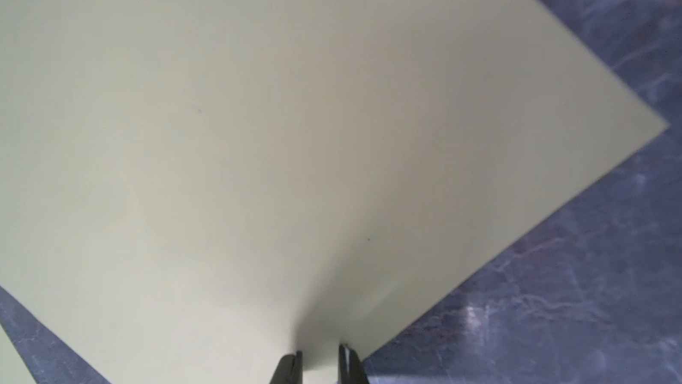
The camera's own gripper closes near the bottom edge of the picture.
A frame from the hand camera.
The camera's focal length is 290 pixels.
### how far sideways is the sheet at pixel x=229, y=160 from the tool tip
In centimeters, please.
2.7 centimetres to the left.

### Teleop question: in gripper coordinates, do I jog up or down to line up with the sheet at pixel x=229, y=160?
Up.

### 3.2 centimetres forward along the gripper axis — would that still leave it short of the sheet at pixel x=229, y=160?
No.

